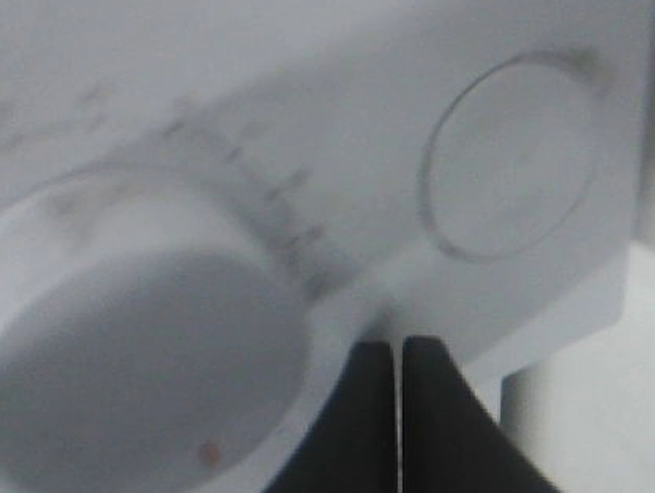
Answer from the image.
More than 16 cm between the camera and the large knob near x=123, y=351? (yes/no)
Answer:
No.
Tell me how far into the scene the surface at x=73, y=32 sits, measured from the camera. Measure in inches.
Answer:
Approx. 3.2 in.
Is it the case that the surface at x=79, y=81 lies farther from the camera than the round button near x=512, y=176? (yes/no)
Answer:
No.
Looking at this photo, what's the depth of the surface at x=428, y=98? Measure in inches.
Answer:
Approx. 4.1 in.
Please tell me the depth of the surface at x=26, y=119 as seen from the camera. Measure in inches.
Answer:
Approx. 3.3 in.
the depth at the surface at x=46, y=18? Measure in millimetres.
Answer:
Approx. 80 mm.
